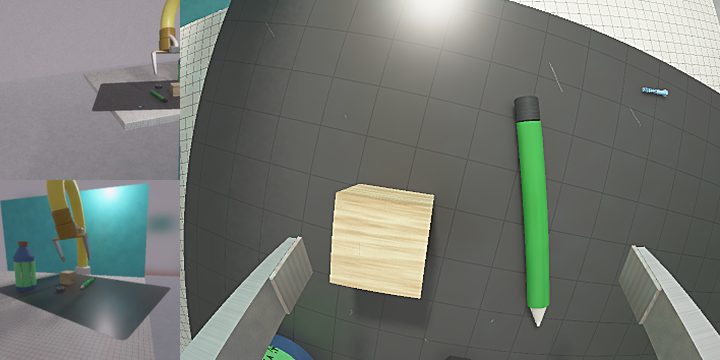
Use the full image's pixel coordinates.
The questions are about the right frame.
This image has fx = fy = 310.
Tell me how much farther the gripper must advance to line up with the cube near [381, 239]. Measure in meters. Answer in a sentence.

The approach depth from the fingertips to the cube near [381, 239] is about 0.037 m.

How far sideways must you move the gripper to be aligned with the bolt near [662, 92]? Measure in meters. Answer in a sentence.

The left/right displacement of the bolt near [662, 92] relative to the tool tip is 0.139 m right.

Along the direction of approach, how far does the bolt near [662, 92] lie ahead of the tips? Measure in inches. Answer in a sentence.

Ignoring sideways offset, the bolt near [662, 92] is ahead of the fingertips along the gripper's axis by 4.9 in.

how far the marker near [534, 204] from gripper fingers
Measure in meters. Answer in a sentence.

The straight-line distance between the gripper tips and the marker near [534, 204] is 0.090 m.

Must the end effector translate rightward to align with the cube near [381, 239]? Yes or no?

No

